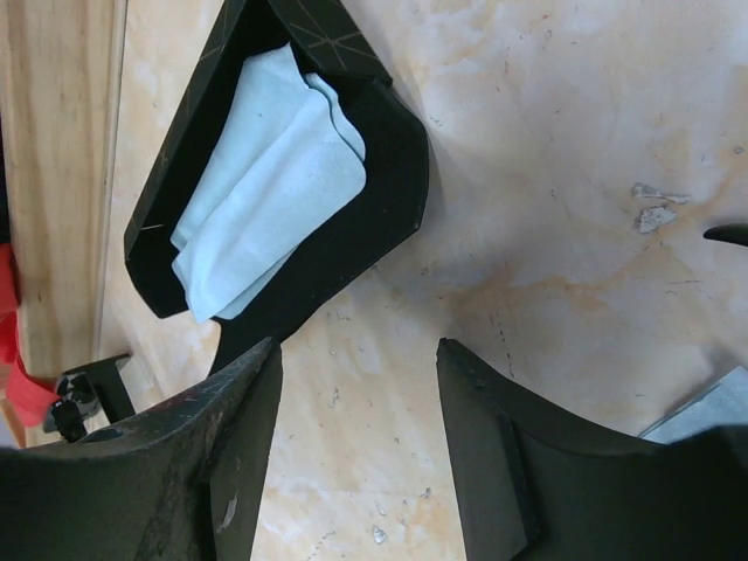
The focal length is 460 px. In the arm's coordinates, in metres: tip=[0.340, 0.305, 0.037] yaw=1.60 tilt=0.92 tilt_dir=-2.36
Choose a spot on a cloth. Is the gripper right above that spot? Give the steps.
Cloth: at (284, 168)
Spot straight below the gripper: (402, 329)
Offset right in the picture ≈ -0.044 m
Offset up in the picture ≈ 0.055 m
Picture right, in the arm's axes = (cos(yaw), sin(yaw)) = (cos(1.60), sin(1.60)) = (-0.029, 1.000)
Picture up, in the arm's axes = (-sin(yaw), cos(yaw)) = (-1.000, -0.029)
Move = offset right × picture right + offset up × picture up = -0.044 × (-0.029, 1.000) + 0.055 × (-1.000, -0.029) = (-0.054, -0.046) m
Target = tip + move = (0.340, 0.305) + (-0.054, -0.046) = (0.286, 0.259) m
Distance to move = √((-0.054)² + (-0.046)²) = 0.071 m
Lined up (within 0.02 m)? 0.071 ≥ 0.02, so no
